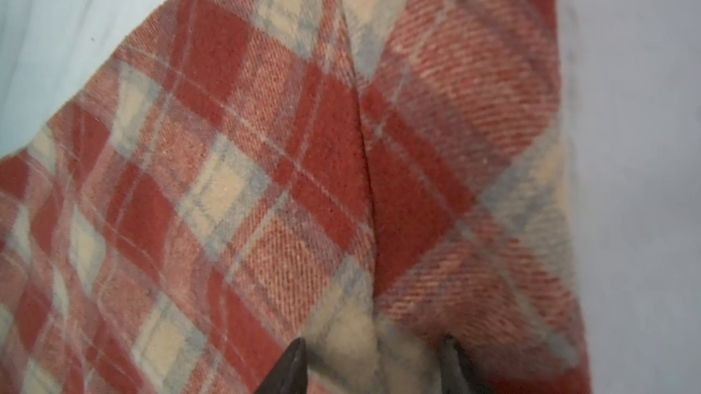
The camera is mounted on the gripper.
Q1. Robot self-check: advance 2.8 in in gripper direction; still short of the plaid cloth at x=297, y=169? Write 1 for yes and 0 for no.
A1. 0

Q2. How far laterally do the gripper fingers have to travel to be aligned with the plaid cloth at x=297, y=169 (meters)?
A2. 0.030 m left

